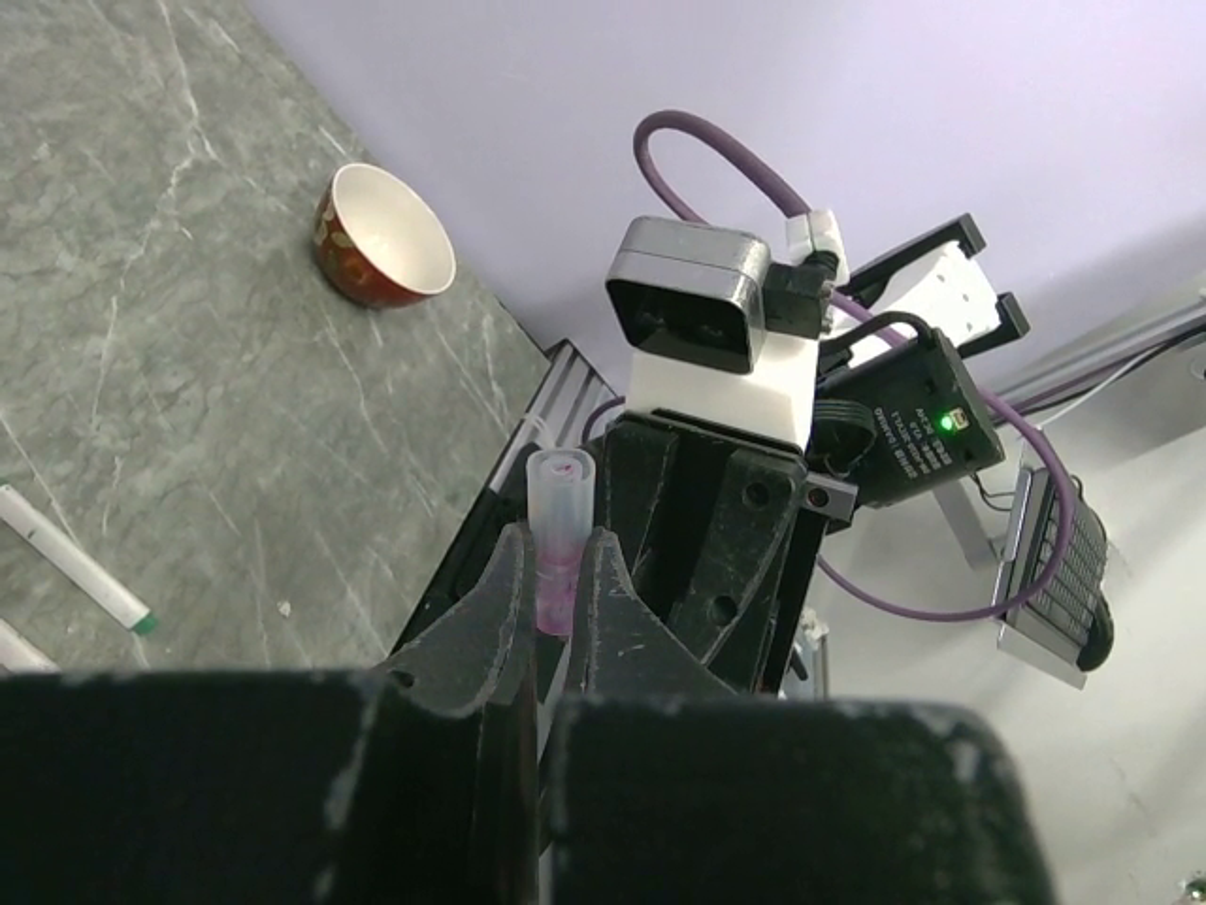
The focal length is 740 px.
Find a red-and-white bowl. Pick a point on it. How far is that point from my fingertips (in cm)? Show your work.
Where the fingertips would meet: at (571, 545), depth ≈ 14.9 cm
Red-and-white bowl: at (362, 259), depth ≈ 53.1 cm
Ahead = object depth - fingertip depth = 53.1 - 14.9 = 38.2 cm
Right of the fingertips ≈ -16.6 cm
Down from the fingertips ≈ -16.1 cm
Distance = √(ahead² + right² + down²) = √(38.2² + (-16.6)² + (-16.1)²) = 44.7 cm
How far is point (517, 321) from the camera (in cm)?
83.4
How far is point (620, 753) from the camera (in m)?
0.033
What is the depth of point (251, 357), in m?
0.490
